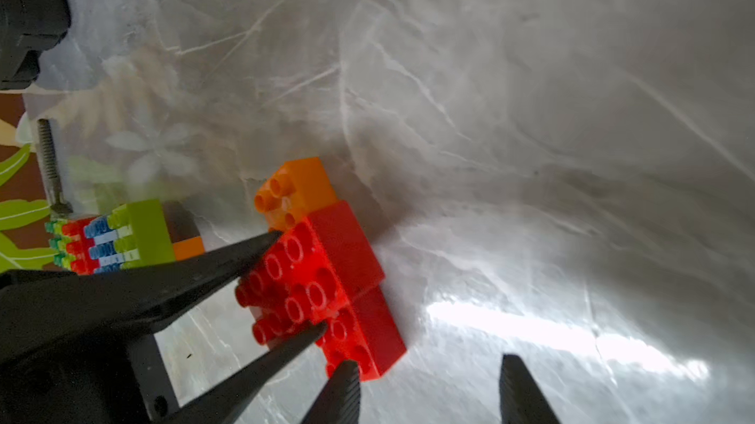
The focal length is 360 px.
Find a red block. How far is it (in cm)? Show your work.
Location: (362, 336)
Endpoints: (324, 355), (395, 324)
Apparent span = sqrt((395 - 324)^2 + (355 - 324)^2) = 77 px
True span: about 3.3 cm
Distance from the camera = focal length * true span / apparent span = 360 * 3.3 / 77 = 15.4 cm
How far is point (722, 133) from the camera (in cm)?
9.1
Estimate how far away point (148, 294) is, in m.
0.116
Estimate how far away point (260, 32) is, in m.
0.188
